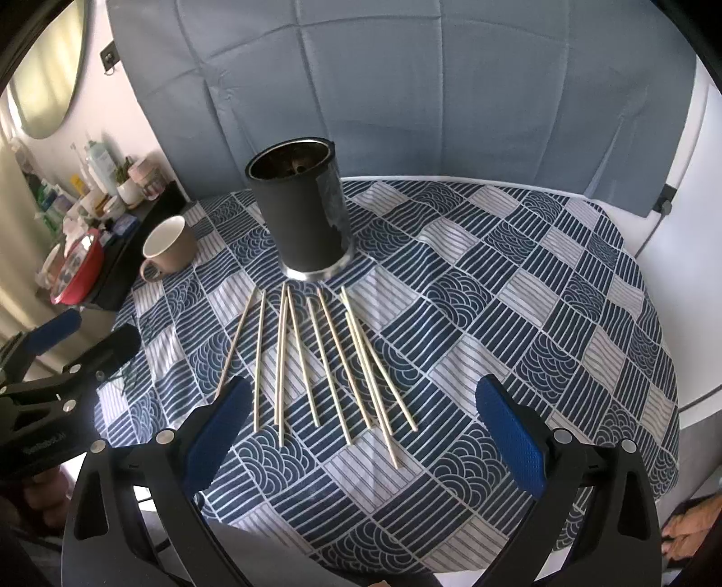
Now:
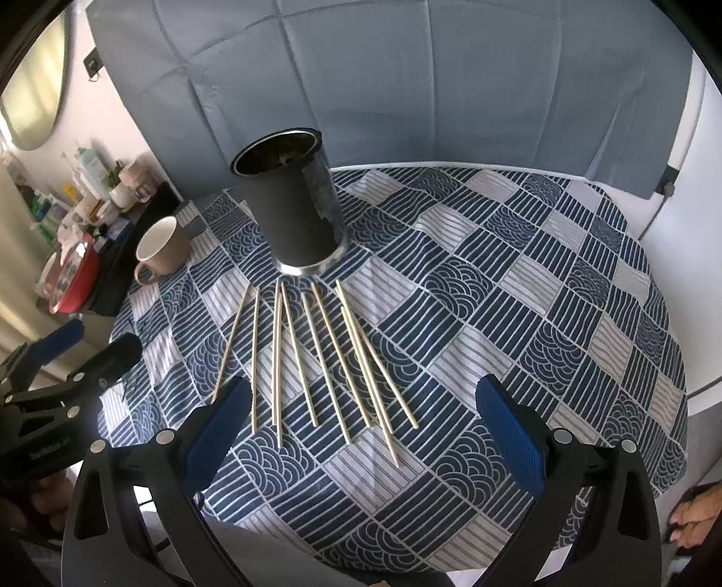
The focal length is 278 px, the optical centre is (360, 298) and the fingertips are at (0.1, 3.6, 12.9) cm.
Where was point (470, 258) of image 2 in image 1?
[470, 271]
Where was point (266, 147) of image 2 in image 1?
[280, 154]
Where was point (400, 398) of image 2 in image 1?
[400, 401]
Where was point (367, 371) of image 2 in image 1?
[370, 375]
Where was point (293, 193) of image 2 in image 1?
[305, 200]
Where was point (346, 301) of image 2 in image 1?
[350, 307]
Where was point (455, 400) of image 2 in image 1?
[453, 404]
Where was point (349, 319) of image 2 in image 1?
[352, 324]
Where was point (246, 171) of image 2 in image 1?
[260, 176]
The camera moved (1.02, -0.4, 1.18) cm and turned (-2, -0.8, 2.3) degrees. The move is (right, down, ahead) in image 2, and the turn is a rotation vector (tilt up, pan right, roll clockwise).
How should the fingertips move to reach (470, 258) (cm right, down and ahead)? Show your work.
Same point in image 1: (470, 271)
Lens distortion: small
Corrected for the turn = (470, 271) rotated by (2, 0.8, -2.3) degrees = (474, 256)
Parallax in x = 474 - 470 = 4 px, too small to triangulate
Depth by eye ~ 33.7 cm
Right of the camera ~ 14.3 cm
Down from the camera ~ -5.1 cm
From the fingertips = (right, down, depth) - fingertips = (14.3, -5.1, 33.7) - (0.1, 3.6, 12.9) = (14.2, -8.7, 20.8) cm
Would the fingertips close on that exact spot? no
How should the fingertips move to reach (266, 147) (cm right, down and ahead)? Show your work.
Same point in image 1: (280, 154)
Lens distortion: too large to triangulate
Depth by eye ~ 25.4 cm
Right of the camera ~ -10.0 cm
Down from the camera ~ -16.2 cm
From the fingertips = (right, down, depth) - fingertips = (-10.0, -16.2, 25.4) - (0.1, 3.6, 12.9) = (-10.1, -19.8, 12.5) cm
Would the fingertips close on that exact spot? no
